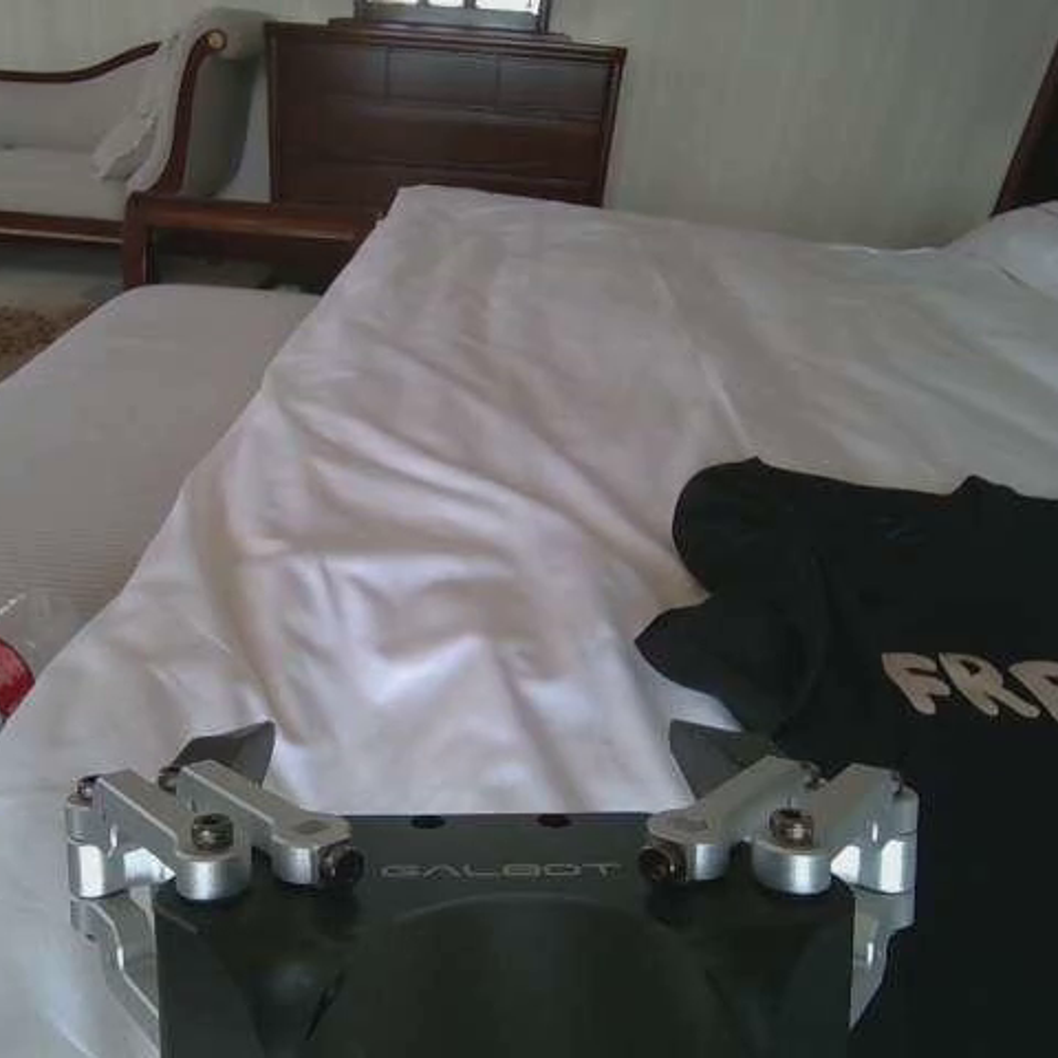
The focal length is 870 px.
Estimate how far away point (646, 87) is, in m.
3.187
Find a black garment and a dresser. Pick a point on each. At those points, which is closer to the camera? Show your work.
Black garment: pixel (931, 638), depth ~ 48.9 cm
Dresser: pixel (382, 109), depth ~ 284.2 cm
Compare the depths: 48.9 < 284.2
Closer: black garment
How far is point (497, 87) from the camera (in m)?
2.799
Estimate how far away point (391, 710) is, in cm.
42.4
